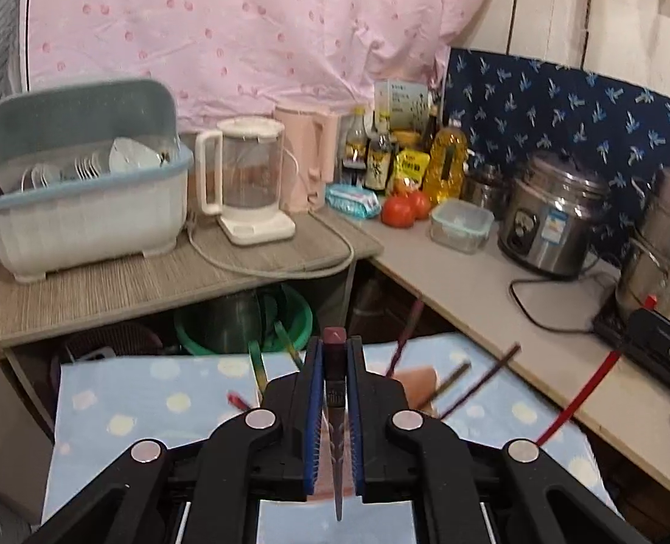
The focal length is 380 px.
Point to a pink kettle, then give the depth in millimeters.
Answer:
[310,158], 809 millimeters

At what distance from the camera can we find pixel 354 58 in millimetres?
978

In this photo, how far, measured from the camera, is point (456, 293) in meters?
0.722

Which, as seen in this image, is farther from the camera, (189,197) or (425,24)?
(425,24)

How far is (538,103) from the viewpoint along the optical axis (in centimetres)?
92.9

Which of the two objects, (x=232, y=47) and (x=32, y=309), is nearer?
(x=32, y=309)

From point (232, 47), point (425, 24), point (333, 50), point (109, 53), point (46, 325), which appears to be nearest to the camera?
point (46, 325)

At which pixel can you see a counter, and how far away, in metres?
[139, 291], 0.553 metres

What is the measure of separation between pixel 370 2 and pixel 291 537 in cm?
122.2

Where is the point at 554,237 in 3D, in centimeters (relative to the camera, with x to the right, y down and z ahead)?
(50.2, -7.2, 75.3)

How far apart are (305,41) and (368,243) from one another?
550 millimetres

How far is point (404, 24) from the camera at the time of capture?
0.962 m

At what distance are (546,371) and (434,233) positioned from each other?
457 mm

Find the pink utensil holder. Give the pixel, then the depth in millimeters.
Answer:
(417,378), 386 millimeters

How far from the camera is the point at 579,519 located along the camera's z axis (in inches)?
1.84

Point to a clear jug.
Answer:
(249, 182)

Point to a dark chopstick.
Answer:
(336, 457)

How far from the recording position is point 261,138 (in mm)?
656

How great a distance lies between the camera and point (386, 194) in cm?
110.0

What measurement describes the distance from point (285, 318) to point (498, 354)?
1.739 ft

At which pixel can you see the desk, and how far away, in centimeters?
(121, 401), 43.8 centimeters

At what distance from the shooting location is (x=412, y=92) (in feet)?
3.807

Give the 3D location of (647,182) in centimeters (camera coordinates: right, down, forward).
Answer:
(83.3, -22.1, 71.6)
